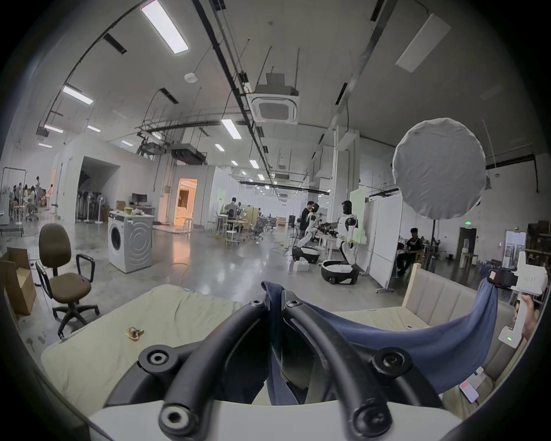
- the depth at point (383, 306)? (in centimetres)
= 186.6
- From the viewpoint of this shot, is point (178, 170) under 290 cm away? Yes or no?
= No.
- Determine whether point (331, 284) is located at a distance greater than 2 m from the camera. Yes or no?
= Yes.
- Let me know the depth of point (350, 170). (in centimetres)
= 593.0
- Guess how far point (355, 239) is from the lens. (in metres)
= 3.720
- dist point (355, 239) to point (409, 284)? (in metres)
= 2.850
